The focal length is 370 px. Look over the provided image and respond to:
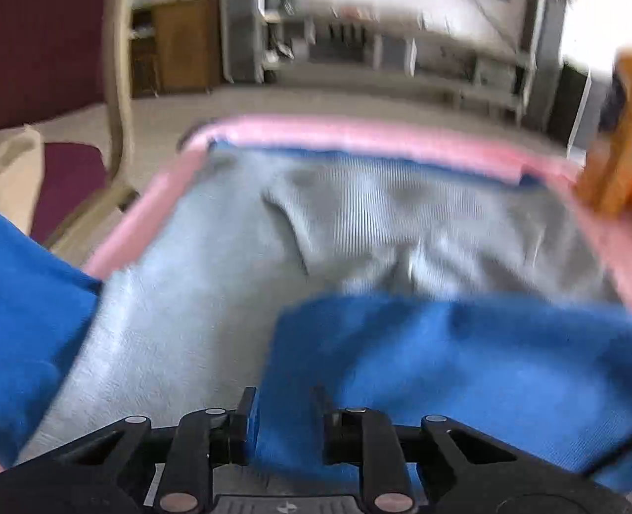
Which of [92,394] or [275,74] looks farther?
[275,74]

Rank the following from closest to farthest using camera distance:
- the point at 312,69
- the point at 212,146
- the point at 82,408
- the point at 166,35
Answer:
the point at 82,408
the point at 212,146
the point at 166,35
the point at 312,69

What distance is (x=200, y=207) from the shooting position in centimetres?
31.5

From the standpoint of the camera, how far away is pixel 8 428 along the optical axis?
0.13m

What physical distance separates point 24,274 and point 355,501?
24.1 centimetres

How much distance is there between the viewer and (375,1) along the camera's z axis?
1.83m

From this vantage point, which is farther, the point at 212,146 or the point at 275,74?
the point at 275,74

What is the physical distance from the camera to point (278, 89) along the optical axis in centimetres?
211.0

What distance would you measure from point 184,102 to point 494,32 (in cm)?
196.1

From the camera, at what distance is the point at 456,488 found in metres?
0.06

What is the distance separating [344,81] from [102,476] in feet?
7.87

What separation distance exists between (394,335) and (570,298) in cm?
20.1

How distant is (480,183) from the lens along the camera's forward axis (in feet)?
1.32

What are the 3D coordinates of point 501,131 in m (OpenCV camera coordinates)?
(1.117, -0.788, 1.937)

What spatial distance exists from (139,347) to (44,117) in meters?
0.41

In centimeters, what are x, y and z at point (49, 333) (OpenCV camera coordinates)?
(-15.8, 4.0, 17.3)

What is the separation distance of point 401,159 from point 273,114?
57.52 inches

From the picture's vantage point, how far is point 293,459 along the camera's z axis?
0.15 m

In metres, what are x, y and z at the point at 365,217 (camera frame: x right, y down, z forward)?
(0.043, -0.035, 0.319)

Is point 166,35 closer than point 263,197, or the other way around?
point 263,197

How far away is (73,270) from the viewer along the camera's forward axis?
0.21m

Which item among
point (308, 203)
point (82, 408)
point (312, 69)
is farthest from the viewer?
point (312, 69)

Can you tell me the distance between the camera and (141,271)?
0.23m
